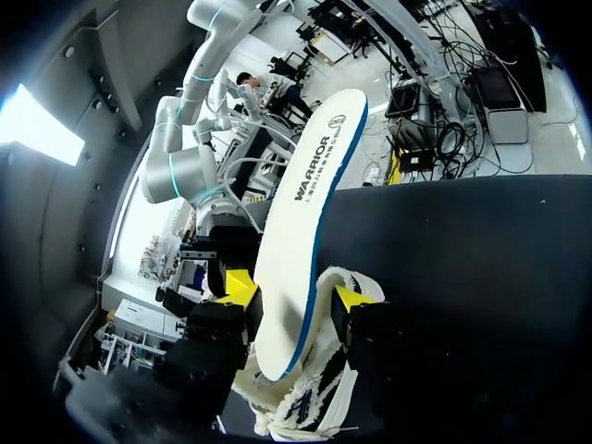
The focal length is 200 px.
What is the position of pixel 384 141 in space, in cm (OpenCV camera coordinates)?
(65.9, -58.0, 131.2)

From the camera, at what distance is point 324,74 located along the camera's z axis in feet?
10.815

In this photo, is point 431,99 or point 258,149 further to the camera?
point 258,149

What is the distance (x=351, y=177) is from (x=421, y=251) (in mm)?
1392

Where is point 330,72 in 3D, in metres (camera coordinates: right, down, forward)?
(0.649, -2.883, 3.063)

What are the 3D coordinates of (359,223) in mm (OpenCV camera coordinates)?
(82, 7, 252)

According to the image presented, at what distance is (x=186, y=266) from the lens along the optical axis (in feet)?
11.526

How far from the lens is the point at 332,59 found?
3.025m

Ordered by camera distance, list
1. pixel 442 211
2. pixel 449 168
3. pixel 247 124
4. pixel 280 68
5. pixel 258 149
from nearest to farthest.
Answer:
pixel 442 211 → pixel 449 168 → pixel 258 149 → pixel 247 124 → pixel 280 68

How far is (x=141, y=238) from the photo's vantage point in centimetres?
331.8

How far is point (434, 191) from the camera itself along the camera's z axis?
0.176 metres

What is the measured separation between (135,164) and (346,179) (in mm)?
4417

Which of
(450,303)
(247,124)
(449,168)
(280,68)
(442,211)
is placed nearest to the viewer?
(450,303)

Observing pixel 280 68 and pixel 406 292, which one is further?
pixel 280 68

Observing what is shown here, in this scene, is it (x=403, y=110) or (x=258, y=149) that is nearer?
(x=403, y=110)

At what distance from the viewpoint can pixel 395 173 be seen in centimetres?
105.9

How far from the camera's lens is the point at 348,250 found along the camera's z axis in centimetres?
25.0

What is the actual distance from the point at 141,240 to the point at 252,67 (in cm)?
492.0

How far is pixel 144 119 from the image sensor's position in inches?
120.03

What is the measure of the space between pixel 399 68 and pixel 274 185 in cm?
177.9

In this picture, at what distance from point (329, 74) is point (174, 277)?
5.256 metres

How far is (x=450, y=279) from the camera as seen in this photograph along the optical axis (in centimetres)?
13.1

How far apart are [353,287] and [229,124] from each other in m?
1.445
